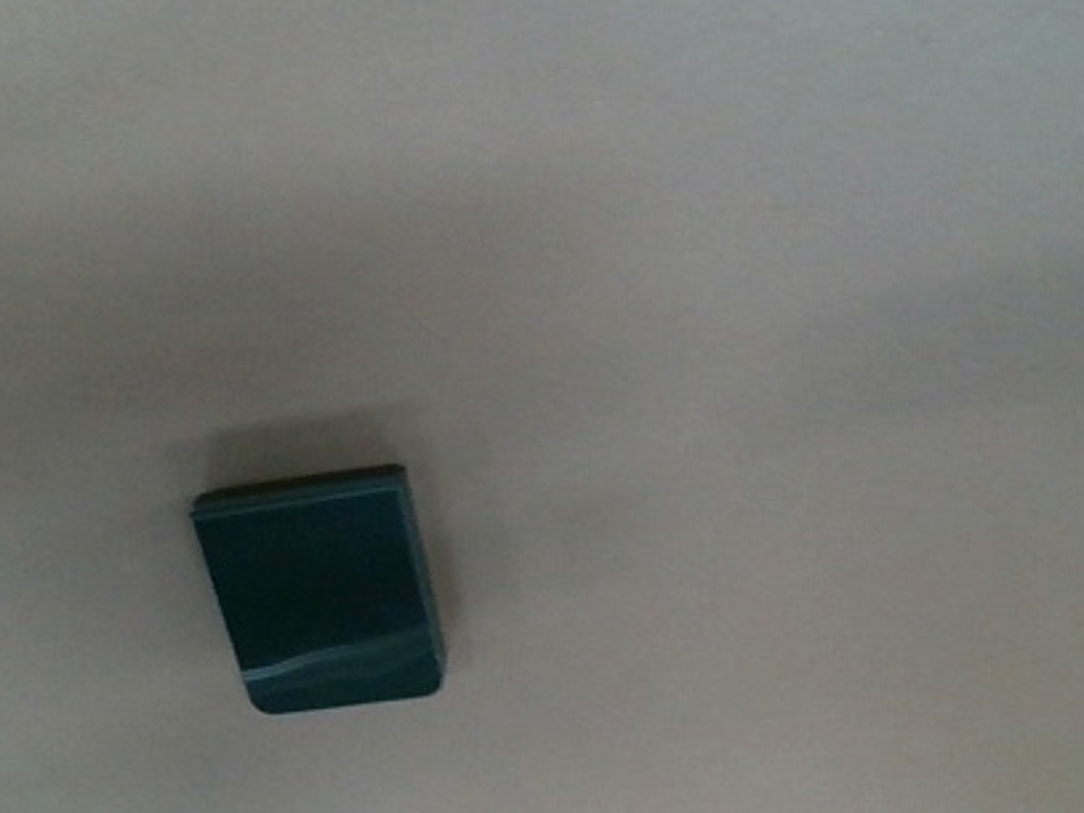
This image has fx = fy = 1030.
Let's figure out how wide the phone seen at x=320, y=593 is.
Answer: 7.2 centimetres or so.
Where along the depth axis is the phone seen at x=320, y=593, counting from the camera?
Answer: The depth is 34.4 centimetres.
